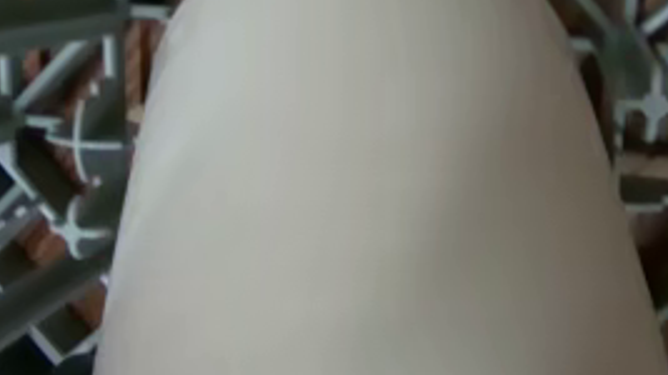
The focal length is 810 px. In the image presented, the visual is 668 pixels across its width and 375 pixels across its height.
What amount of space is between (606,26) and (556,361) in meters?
0.156

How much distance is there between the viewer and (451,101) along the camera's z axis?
0.083 meters

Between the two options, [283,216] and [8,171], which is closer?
[283,216]

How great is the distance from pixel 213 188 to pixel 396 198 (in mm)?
19

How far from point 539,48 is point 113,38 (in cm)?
18.0

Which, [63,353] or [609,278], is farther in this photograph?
[63,353]

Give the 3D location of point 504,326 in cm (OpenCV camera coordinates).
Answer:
(1.5, 1.2, 7.0)

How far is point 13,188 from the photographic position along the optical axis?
0.277 m

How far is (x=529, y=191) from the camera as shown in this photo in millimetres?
80

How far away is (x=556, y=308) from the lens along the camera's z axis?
0.242ft

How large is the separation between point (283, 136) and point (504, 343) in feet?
0.098

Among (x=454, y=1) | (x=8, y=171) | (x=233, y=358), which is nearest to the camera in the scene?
(x=233, y=358)

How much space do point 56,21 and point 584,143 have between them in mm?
177

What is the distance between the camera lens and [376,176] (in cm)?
7.7

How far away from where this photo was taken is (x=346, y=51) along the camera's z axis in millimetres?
87

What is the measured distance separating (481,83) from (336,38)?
1.7 centimetres

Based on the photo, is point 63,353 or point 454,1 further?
point 63,353

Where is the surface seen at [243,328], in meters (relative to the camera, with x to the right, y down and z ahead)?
(-0.008, 0.012, 0.072)

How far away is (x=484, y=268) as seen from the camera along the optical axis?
0.073 meters

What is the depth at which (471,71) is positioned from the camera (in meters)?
0.086

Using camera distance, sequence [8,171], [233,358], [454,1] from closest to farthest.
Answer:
[233,358]
[454,1]
[8,171]

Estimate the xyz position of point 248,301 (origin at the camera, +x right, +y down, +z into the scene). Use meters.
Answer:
(-0.007, 0.010, 0.073)

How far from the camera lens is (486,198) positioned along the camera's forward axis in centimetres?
7.8
